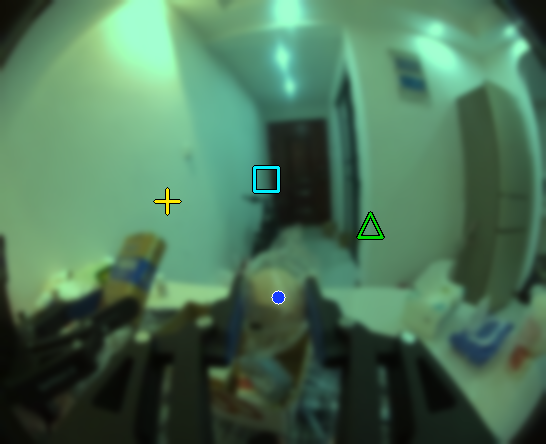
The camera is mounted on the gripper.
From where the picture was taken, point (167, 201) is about 1.13 meters away.
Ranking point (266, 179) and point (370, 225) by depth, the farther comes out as point (266, 179).
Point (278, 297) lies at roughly 0.11 meters from the camera.
